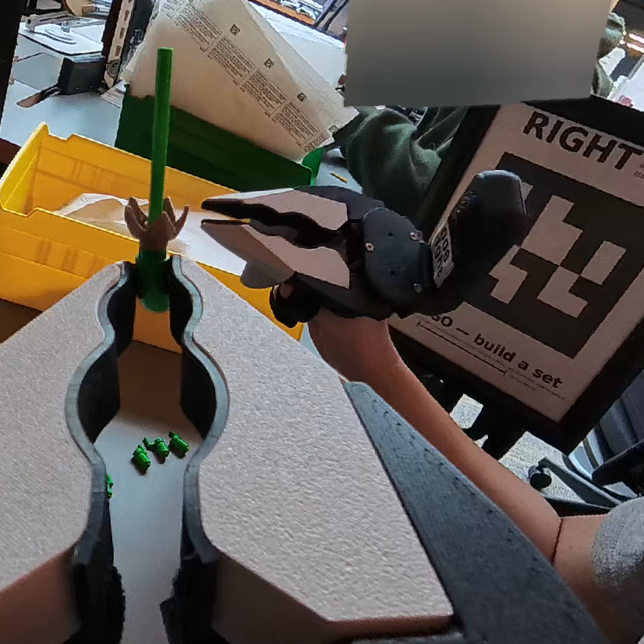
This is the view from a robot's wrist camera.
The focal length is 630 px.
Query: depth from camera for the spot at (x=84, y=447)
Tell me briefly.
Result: The depth at the spot at (x=84, y=447) is 8 centimeters.
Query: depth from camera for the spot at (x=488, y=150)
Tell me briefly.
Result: The depth at the spot at (x=488, y=150) is 67 centimeters.
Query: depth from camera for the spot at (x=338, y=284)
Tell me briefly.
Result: The depth at the spot at (x=338, y=284) is 42 centimeters.
